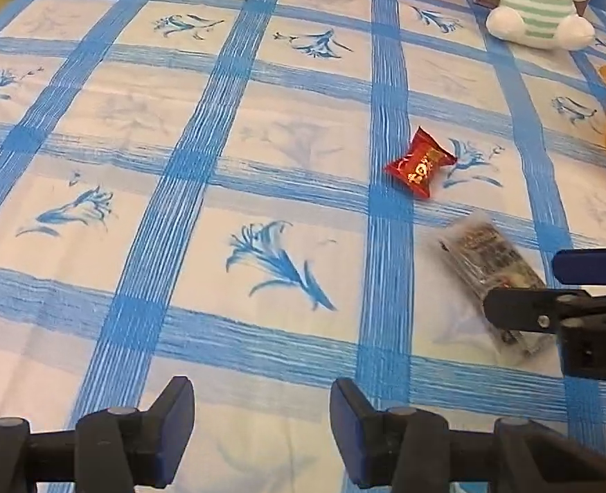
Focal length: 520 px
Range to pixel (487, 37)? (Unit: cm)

About 47.7 centimetres

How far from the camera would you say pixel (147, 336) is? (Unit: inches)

About 9.2 inches

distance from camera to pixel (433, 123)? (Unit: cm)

About 36.6 centimetres

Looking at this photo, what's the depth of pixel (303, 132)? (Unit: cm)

About 33.8 centimetres

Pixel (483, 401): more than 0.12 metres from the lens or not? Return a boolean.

True

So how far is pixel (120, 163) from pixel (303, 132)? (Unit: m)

About 0.121 metres

